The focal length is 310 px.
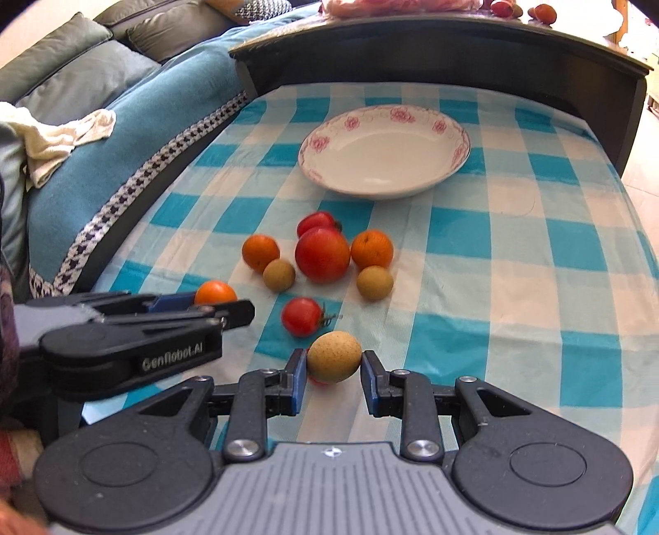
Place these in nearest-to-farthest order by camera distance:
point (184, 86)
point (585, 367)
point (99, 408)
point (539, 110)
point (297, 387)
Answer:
point (297, 387)
point (585, 367)
point (99, 408)
point (539, 110)
point (184, 86)

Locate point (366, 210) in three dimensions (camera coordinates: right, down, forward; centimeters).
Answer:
(3.2, -7.2, 28.5)

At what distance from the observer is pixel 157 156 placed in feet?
1.13

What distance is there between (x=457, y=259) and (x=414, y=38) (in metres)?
0.31

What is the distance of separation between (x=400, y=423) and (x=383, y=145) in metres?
0.29

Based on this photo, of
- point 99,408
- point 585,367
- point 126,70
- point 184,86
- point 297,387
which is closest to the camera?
point 297,387

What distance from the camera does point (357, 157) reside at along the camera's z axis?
1.060ft

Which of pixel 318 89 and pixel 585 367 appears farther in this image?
pixel 318 89

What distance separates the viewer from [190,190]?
365mm

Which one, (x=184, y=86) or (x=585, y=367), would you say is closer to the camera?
(x=585, y=367)

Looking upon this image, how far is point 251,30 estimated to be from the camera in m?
0.50

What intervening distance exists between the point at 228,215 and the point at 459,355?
0.892ft

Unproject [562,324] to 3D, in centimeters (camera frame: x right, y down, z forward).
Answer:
(16.4, 2.7, 17.4)

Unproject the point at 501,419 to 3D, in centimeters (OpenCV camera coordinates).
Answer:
(4.1, 3.2, 6.1)

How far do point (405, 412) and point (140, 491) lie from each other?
65 millimetres

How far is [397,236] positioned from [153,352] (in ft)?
0.70

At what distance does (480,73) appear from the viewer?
30.5 centimetres

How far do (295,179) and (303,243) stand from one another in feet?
0.46

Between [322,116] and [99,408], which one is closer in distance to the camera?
[99,408]

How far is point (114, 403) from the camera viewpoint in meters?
0.22

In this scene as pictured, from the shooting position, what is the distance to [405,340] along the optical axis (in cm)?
20.4

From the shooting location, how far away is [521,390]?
0.16 meters

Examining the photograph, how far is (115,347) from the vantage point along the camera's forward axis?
8.4cm
